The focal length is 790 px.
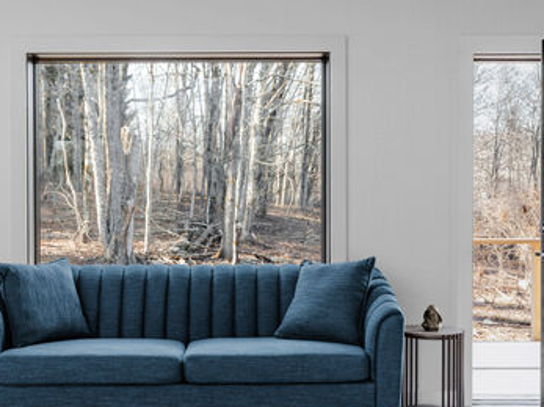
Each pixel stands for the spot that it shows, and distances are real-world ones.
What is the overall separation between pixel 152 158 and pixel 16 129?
32.4 inches

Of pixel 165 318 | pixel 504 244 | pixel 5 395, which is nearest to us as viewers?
pixel 5 395

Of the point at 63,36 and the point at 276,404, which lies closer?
the point at 276,404

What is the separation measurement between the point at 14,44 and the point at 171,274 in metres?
1.64

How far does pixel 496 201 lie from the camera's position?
7094 mm

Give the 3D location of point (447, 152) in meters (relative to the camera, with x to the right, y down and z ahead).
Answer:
(1.03, -0.30, 4.67)

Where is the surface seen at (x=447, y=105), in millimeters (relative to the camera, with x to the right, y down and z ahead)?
(1028, -574, 4677)

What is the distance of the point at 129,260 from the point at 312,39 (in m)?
1.74

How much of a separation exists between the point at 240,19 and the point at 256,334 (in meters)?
1.84

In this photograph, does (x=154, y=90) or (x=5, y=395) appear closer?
(x=5, y=395)

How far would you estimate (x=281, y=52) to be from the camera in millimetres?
4669

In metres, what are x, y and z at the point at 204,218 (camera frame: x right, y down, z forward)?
(-0.42, 0.09, 4.83)

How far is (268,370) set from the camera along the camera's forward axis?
3.71 metres

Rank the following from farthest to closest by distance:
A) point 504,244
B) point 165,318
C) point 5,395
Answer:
1. point 504,244
2. point 165,318
3. point 5,395

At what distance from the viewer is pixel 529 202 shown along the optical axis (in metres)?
7.05

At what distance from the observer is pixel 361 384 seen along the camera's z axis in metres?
3.74

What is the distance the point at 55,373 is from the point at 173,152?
1662 mm

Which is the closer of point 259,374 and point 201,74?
point 259,374

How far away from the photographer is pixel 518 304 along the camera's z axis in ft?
23.8

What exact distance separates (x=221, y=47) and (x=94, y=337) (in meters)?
1.82

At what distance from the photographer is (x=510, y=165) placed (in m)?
7.04

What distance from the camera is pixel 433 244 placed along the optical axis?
4667 millimetres

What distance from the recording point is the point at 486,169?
705cm
